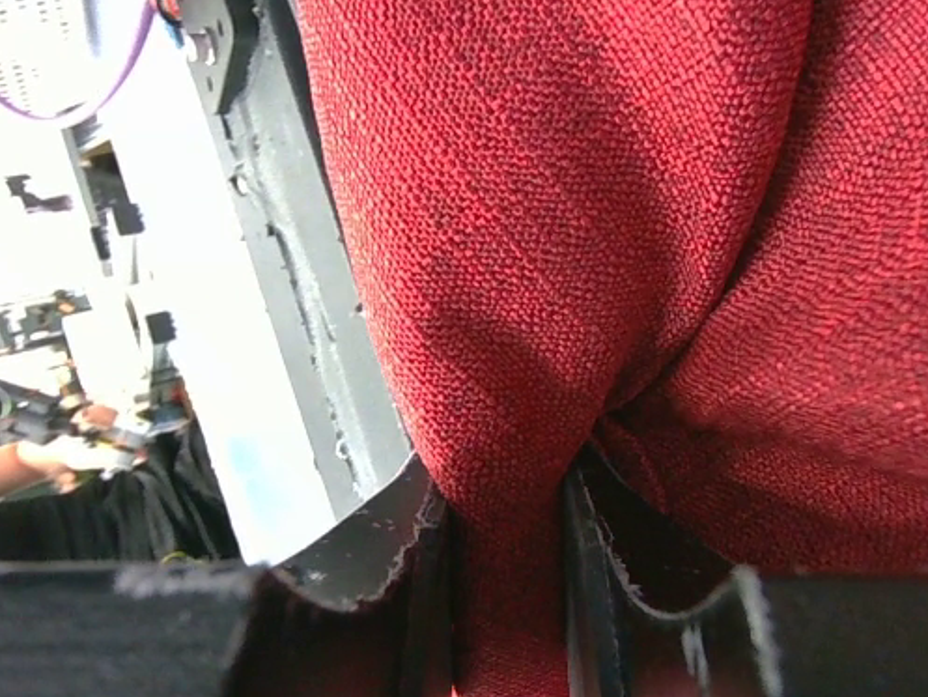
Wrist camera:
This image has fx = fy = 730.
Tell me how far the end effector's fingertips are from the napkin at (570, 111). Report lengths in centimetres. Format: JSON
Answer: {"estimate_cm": 7.7}
